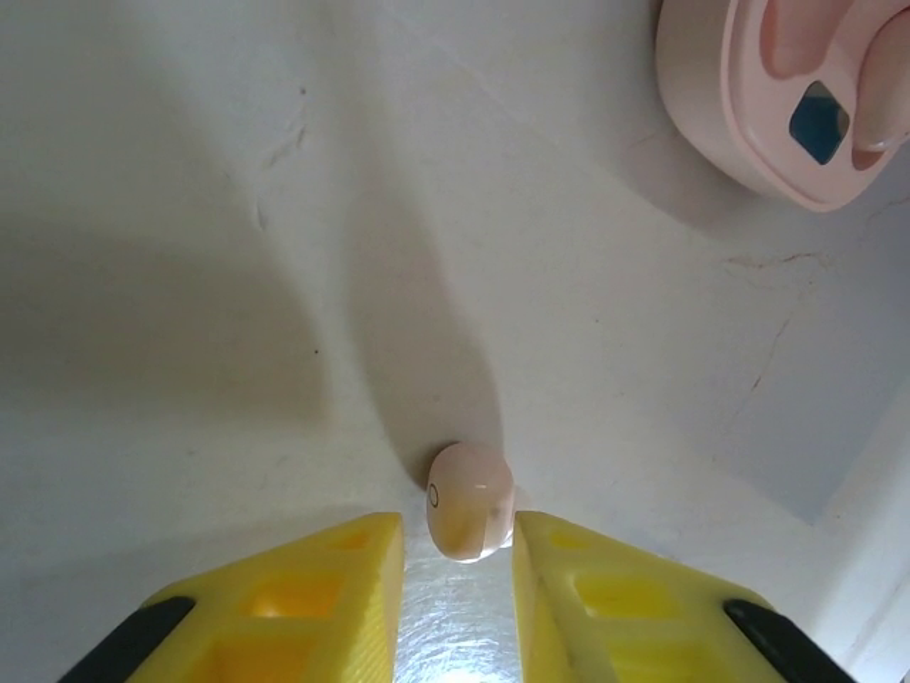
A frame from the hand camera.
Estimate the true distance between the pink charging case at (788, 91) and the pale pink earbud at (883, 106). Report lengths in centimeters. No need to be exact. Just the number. 2
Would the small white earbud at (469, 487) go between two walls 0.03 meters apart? yes
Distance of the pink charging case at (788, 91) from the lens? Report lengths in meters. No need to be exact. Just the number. 0.08
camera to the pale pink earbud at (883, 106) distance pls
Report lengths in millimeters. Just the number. 91
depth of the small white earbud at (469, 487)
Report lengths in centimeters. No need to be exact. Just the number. 9
